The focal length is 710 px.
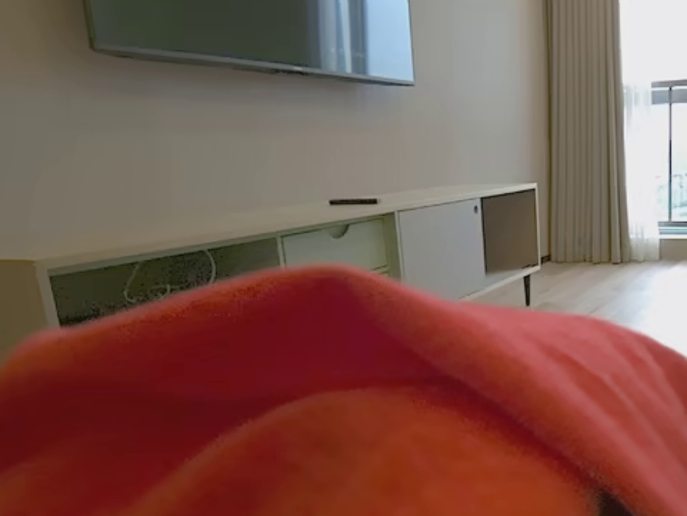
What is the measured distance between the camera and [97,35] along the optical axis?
5.675ft

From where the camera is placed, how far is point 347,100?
8.089ft

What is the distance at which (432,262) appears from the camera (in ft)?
6.999

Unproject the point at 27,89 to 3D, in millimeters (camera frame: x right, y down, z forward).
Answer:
(-623, -343, 1691)

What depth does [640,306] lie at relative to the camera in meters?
2.526

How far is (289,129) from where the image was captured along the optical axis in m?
2.256

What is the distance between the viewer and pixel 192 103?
2002 mm

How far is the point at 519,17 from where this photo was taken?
132.66 inches

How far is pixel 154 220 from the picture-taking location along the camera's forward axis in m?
1.902

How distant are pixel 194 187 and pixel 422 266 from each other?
24.47 inches

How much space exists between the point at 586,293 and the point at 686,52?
1.512 m

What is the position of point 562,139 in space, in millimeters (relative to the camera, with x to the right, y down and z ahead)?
(1125, -631, 3622)

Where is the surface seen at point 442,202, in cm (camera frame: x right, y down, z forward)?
(29.4, -16.8, 216.6)

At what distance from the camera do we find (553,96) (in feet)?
11.880

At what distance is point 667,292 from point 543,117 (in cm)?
128.5

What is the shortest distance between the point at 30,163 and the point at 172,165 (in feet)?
1.102
